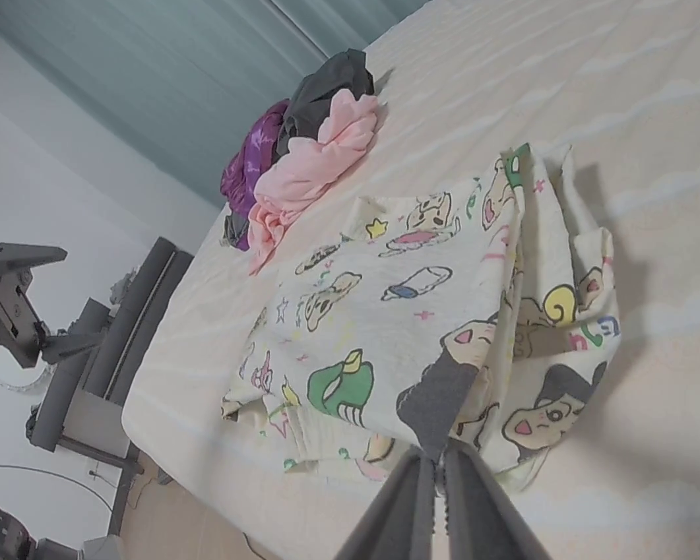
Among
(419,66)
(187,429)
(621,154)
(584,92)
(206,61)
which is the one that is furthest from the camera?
(206,61)

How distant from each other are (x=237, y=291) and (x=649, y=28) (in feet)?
2.10

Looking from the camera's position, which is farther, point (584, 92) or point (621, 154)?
point (584, 92)

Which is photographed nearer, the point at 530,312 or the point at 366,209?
the point at 530,312

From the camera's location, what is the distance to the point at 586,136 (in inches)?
7.23

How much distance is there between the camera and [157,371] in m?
0.78

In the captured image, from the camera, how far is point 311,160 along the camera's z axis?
1.472ft

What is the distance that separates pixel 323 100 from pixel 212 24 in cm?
149.1

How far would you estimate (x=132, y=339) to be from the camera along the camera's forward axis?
7.239 feet

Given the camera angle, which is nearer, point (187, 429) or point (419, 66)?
point (187, 429)

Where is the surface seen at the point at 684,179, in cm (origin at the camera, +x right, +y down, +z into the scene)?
(17.0, -5.3, 11.8)

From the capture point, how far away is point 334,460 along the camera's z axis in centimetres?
20.1

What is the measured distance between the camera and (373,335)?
14.0 centimetres

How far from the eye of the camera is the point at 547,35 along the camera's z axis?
285mm

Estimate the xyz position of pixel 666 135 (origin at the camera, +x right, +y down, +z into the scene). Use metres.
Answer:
(0.181, -0.087, 0.135)

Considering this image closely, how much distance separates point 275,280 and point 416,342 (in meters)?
0.37

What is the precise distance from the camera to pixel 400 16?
127.2cm

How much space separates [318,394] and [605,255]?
12.9 centimetres

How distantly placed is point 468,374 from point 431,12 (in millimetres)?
1091

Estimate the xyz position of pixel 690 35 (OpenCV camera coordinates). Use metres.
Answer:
(0.247, -0.192, 0.138)

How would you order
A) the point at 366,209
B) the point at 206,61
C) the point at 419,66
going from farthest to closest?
1. the point at 206,61
2. the point at 419,66
3. the point at 366,209

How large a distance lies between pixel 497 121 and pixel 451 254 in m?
0.19

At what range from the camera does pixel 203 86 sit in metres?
1.83
